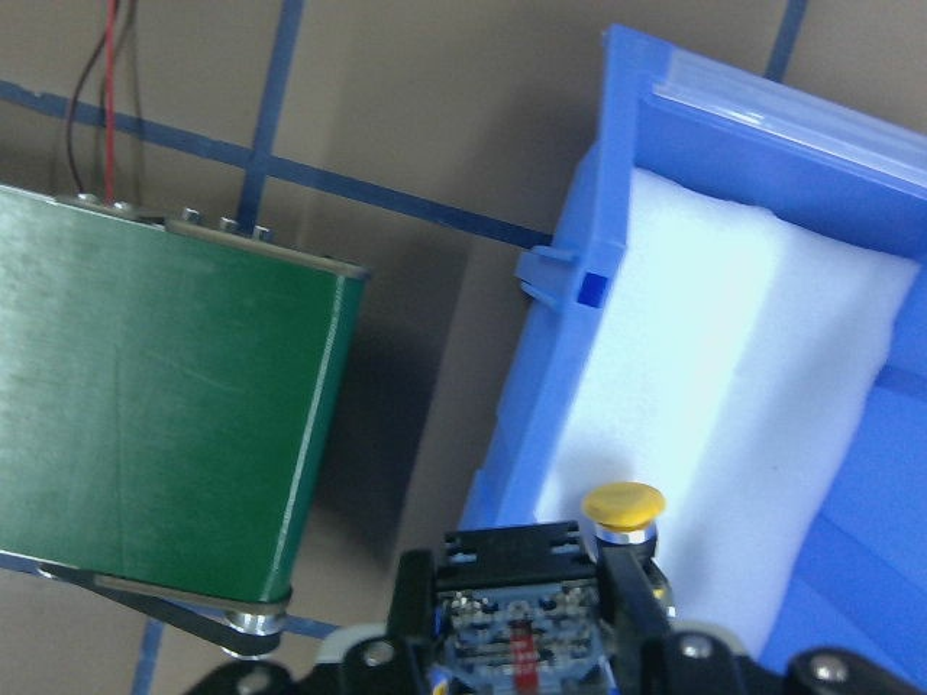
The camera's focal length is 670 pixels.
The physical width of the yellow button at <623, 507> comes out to 0.037 m.
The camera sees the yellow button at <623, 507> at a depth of 0.313 m.
